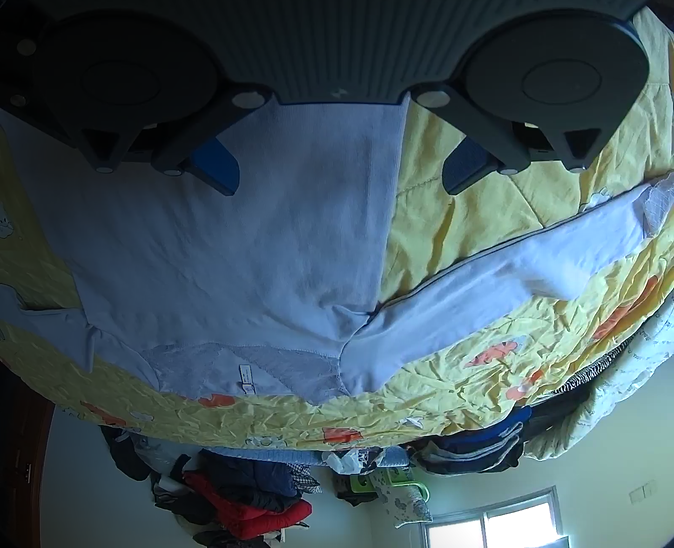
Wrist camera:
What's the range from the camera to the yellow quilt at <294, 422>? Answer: 500 millimeters
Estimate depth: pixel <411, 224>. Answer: 217 millimeters
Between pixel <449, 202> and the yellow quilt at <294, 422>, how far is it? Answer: 458 millimeters
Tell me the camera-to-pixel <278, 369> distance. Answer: 351 millimeters
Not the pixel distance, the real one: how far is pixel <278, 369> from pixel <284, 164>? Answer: 256 millimeters
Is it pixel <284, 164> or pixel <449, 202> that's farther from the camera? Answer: Pixel <449, 202>
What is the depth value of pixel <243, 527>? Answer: 1083 millimeters
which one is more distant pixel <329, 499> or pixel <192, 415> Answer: Pixel <329, 499>
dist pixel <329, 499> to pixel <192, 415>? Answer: 2277 millimeters
